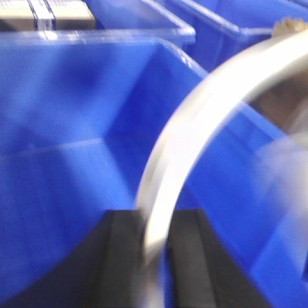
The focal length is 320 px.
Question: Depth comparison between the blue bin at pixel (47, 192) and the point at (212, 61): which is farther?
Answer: point at (212, 61)

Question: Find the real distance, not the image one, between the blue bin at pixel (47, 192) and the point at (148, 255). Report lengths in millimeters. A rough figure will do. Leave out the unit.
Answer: 319

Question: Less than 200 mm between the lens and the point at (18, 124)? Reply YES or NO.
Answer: NO

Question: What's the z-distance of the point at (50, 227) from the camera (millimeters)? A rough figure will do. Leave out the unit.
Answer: 361

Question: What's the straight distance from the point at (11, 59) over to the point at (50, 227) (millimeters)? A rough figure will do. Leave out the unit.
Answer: 190

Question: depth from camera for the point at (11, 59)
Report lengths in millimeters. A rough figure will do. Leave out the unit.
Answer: 341

